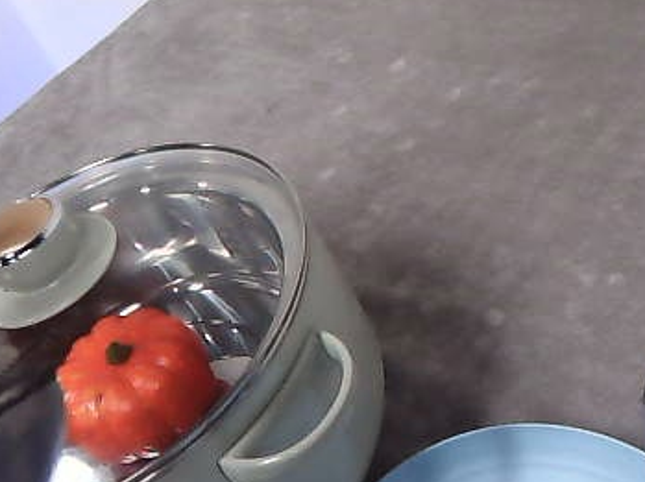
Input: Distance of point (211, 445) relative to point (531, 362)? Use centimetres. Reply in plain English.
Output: Between point (531, 362) and point (211, 445), the distance is 20.3 centimeters.
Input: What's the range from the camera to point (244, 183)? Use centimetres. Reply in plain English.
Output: Along the camera's viewing axis, point (244, 183) is 45.8 centimeters out.
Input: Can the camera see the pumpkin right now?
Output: yes
